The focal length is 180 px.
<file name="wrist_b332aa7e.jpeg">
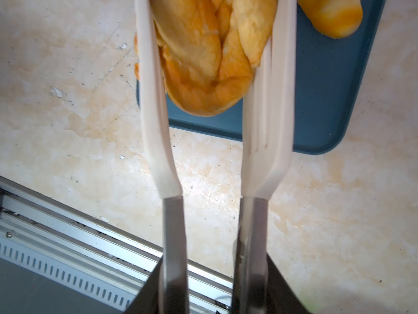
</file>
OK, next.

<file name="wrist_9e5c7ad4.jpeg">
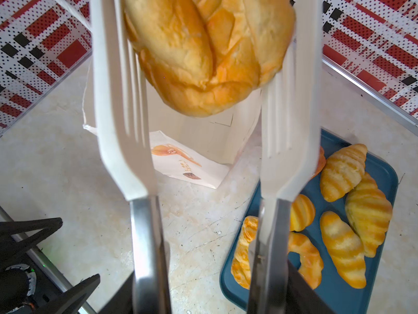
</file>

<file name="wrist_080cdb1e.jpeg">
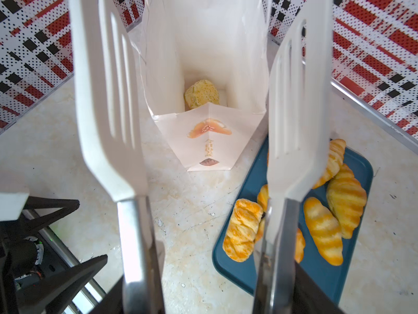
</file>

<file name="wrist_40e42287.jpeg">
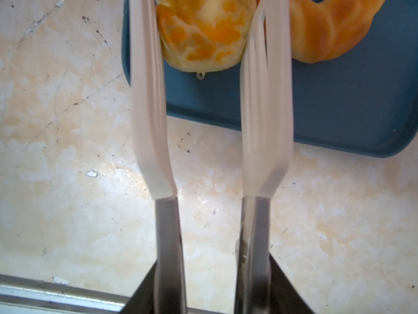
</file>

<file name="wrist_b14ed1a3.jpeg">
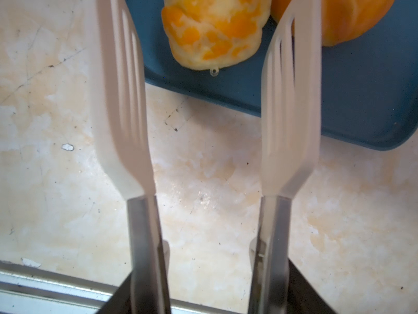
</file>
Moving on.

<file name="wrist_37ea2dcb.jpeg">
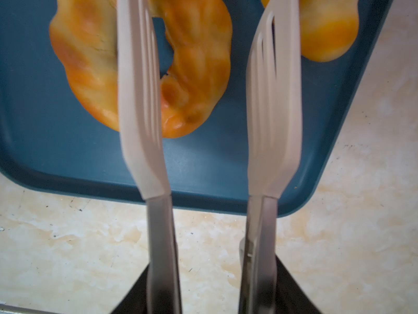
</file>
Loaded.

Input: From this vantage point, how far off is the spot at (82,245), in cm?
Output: 18.5
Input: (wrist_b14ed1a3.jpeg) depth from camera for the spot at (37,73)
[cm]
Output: 12.0
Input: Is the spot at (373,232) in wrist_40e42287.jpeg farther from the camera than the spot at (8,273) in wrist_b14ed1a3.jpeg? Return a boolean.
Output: true
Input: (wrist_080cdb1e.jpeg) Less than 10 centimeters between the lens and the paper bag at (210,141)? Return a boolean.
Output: false
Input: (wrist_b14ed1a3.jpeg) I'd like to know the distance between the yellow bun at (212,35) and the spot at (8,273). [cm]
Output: 23.5
